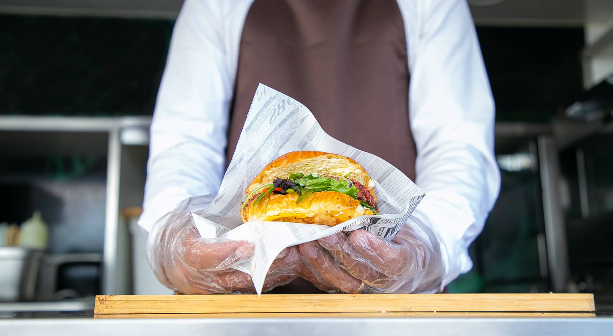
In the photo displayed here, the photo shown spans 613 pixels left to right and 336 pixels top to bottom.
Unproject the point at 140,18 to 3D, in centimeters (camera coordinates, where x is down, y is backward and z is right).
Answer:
(-87, -291, -97)

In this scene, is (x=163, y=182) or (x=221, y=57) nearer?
(x=163, y=182)

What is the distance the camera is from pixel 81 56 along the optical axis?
2826 millimetres

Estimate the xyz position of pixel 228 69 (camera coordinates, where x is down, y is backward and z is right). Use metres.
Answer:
(-0.24, -1.24, -0.19)

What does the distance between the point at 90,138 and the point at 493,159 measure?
2157 millimetres

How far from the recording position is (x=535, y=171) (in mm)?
2682

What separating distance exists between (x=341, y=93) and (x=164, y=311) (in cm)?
77

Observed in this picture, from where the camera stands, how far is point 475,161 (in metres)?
1.01

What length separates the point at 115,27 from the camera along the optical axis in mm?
2879

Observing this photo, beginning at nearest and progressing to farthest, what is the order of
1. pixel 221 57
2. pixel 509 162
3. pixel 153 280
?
1. pixel 221 57
2. pixel 153 280
3. pixel 509 162

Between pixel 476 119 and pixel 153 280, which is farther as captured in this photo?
pixel 153 280

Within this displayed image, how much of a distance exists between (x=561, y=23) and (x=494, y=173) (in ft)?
7.95

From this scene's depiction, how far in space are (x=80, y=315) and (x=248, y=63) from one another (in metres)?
0.81

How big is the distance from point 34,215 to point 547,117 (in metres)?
2.95

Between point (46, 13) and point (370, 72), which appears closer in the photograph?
point (370, 72)

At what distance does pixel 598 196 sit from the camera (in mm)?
2395

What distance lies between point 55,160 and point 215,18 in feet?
6.89

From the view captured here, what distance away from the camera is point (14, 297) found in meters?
2.26

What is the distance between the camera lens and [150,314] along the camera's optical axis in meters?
0.58

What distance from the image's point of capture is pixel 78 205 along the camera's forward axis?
2.88 metres

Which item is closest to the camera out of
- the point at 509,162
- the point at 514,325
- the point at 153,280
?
the point at 514,325

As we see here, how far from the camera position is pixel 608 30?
115 inches

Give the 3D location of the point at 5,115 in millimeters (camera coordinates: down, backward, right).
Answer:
(-285, -2703, -1625)
